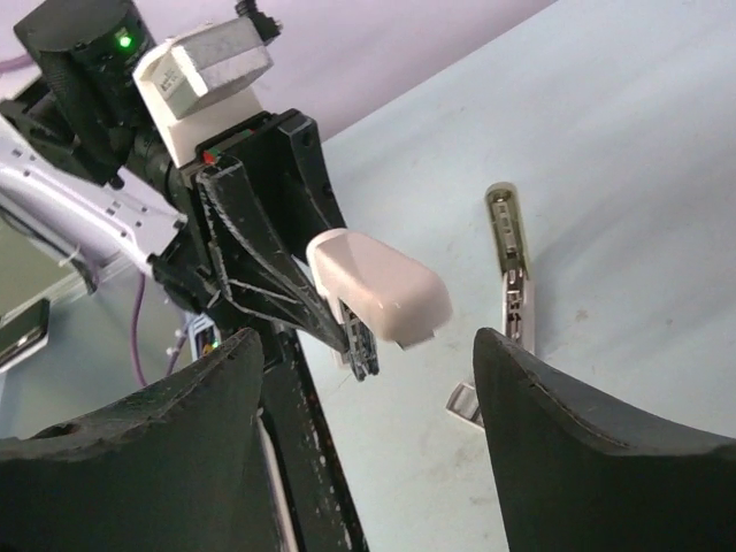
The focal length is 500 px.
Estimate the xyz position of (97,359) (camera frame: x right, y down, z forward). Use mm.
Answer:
(-393, 121, 715)

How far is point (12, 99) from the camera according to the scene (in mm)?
353

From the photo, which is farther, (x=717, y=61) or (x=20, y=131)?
(x=717, y=61)

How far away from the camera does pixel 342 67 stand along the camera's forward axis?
791 mm

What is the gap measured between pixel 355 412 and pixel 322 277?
0.32 m

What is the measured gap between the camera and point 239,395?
12.2cm

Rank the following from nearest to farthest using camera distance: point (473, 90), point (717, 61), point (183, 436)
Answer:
point (183, 436)
point (717, 61)
point (473, 90)

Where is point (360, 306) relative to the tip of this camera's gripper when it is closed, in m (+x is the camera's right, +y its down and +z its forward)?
(-0.002, -0.008, 0.023)

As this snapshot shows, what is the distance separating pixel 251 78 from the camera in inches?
9.01

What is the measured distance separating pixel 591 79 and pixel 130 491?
2.370 ft

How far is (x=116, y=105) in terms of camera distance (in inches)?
10.78

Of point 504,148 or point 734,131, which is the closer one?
point 734,131

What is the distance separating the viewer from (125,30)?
252 mm

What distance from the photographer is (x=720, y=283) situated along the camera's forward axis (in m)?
0.43

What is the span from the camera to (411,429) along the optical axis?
0.46 meters

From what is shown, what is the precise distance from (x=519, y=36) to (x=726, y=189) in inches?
16.86

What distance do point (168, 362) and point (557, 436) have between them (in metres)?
0.64

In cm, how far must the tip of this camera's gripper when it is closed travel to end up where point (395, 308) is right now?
1.6

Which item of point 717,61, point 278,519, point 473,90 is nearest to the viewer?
point 278,519

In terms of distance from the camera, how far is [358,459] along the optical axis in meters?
0.47

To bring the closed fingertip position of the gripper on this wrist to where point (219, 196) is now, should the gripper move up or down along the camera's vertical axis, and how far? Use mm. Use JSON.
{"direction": "up", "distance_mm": 57}

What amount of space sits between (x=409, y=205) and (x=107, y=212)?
351 millimetres

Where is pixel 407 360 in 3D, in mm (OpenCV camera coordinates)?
(41, 86, 508)

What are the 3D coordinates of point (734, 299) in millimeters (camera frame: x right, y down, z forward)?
(310, 20, 414)

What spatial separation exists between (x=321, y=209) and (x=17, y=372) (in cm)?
74.8

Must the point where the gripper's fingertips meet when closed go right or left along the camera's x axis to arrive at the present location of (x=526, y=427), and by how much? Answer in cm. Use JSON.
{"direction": "right", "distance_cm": 3.2}

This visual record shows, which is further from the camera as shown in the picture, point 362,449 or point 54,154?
point 362,449
